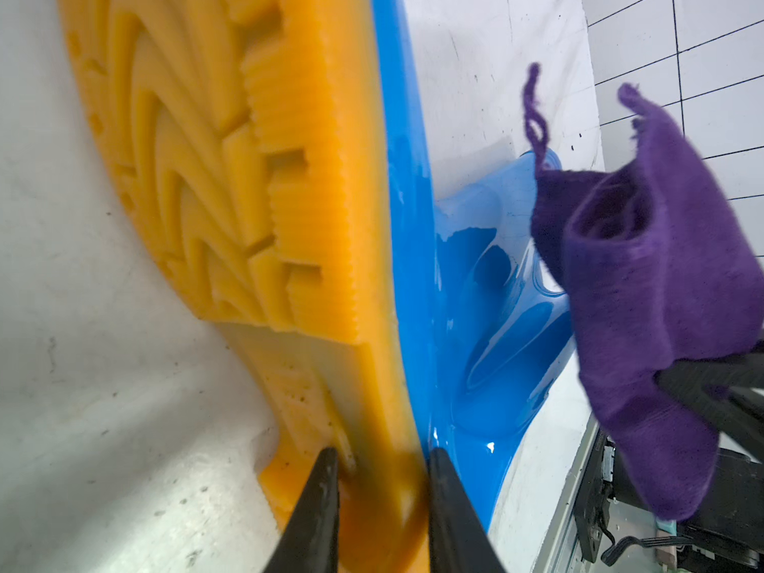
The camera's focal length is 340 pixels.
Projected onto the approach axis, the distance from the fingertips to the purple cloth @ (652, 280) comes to 4.0 cm.
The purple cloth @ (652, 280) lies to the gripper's right.
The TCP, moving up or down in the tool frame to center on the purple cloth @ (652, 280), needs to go 3.2 cm up.
